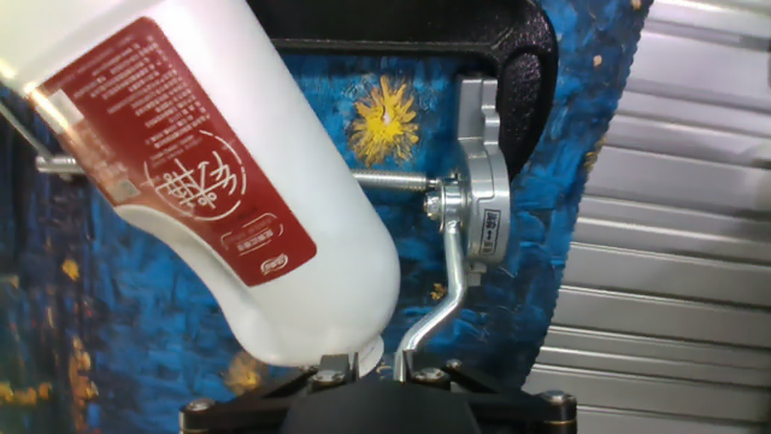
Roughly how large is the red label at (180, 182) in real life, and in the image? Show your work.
Actual size ≈ 13.1 cm
Edge pixels: (87, 53), (254, 285)
Size in the image = √((254 - 87)² + (285 - 53)²) = 286 px
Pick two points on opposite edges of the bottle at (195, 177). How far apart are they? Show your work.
Actual size ≈ 11.3 cm
Edge pixels: (139, 227), (298, 88)
Size in the image = √((298 - 139)² + (227 - 88)²) = 211 px
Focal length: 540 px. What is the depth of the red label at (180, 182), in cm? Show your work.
Distance from the camera = focal length · actual size / size in the image = 540 · 13.1 / 286 = 24.7 cm
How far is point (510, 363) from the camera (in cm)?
44.0
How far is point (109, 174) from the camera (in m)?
0.263
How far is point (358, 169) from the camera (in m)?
0.359
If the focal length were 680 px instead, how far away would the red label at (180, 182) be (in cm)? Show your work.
Distance from the camera = focal length · actual size / size in the image = 680 · 13.1 / 286 = 31.1 cm
